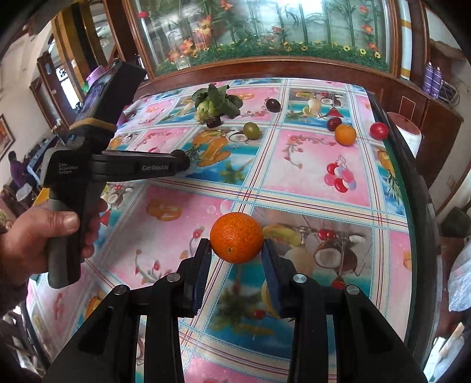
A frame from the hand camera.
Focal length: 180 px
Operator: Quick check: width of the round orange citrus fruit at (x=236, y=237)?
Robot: Something like 3.5 cm.
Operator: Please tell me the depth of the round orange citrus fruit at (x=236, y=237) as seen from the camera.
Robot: 10.7 cm or so.
